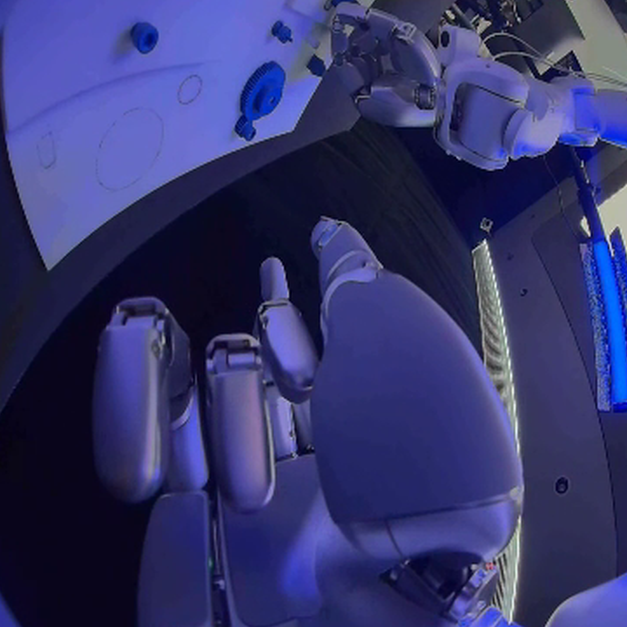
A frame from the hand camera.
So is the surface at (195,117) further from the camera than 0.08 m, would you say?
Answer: Yes.
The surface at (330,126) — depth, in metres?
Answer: 0.56 m.
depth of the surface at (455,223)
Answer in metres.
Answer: 2.15 m.
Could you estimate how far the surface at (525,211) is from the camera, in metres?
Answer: 1.89 m.
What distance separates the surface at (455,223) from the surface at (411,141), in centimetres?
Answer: 84 cm.
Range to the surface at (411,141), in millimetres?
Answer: 1987 mm.
